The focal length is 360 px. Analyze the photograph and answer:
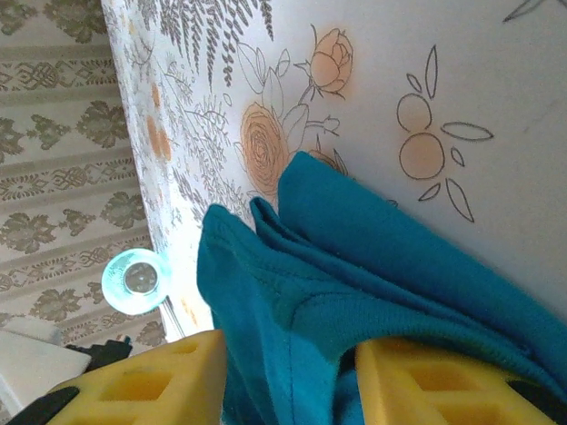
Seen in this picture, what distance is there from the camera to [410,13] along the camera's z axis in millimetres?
74

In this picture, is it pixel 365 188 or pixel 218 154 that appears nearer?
pixel 365 188

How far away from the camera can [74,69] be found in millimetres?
460

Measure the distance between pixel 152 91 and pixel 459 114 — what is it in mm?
269

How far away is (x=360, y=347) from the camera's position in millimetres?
88

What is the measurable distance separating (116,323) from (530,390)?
699 mm

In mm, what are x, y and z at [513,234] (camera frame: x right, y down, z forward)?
(45, 4, 68)

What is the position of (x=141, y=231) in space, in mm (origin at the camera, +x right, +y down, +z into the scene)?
(-239, 31, 598)

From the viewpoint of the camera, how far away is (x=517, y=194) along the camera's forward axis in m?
0.065

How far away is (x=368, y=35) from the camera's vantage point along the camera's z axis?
0.085 meters

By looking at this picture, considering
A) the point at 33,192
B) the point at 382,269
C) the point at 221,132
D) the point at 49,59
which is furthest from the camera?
the point at 33,192

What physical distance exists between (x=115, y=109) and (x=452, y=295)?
0.535 meters

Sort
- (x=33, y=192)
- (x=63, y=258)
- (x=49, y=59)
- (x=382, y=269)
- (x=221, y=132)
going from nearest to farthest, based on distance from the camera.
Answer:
(x=382, y=269) → (x=221, y=132) → (x=49, y=59) → (x=33, y=192) → (x=63, y=258)

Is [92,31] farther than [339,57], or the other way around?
[92,31]

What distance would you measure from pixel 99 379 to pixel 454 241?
0.258ft

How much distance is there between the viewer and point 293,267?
10.3cm

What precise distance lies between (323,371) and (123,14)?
33.8 centimetres

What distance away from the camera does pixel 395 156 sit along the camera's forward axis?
88 millimetres

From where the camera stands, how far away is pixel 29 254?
0.519 metres

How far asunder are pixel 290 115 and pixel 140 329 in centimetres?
66.7

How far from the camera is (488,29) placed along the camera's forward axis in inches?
2.43

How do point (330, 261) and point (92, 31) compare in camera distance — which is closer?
point (330, 261)

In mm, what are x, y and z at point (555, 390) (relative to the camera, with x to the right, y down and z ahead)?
(49, 32, 63)
